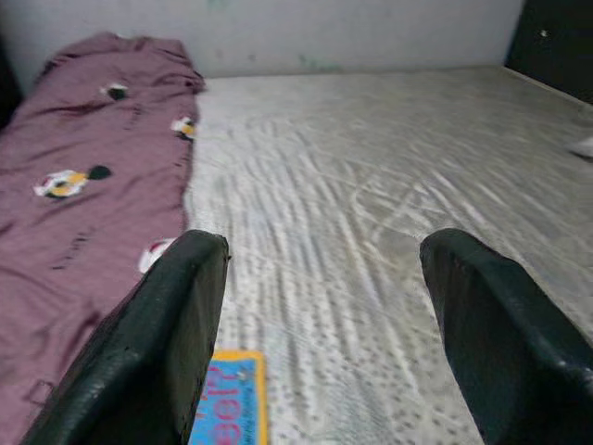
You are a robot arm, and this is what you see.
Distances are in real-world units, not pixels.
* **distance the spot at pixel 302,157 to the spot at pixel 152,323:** 84.0 cm
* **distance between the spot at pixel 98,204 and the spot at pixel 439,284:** 73.3 cm
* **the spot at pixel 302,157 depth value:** 88.6 cm
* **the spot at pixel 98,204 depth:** 70.4 cm
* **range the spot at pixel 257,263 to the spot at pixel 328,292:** 12.4 cm
